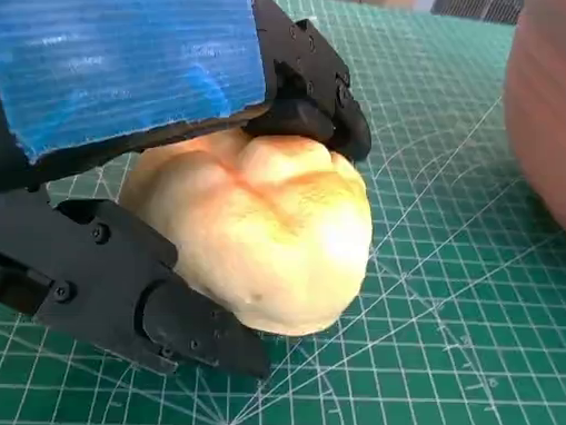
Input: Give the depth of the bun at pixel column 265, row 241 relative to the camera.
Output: 100mm
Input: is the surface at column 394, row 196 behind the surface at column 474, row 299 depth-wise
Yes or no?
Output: yes
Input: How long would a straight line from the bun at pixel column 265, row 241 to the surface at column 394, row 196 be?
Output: 119mm
